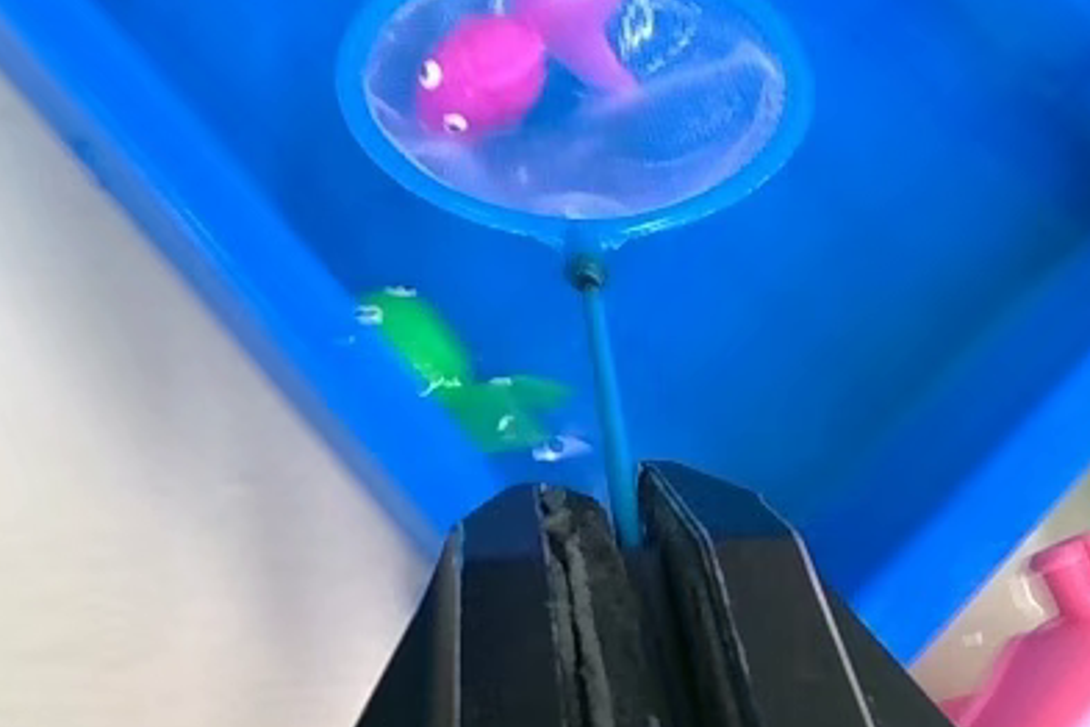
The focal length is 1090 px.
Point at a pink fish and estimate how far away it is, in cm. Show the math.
Position in the image: (511, 45)
Endpoints: (480, 14), (630, 78)
Span in pixels = √((630 − 480)² + (78 − 14)²) = 163 px
Real span ≈ 2.8 cm
Distance from the camera = focal length × real span ÷ span in pixels = 1090 × 2.8 ÷ 163 = 18.7 cm
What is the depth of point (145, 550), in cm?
20.0
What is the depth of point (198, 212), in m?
0.161
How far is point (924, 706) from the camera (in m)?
0.063
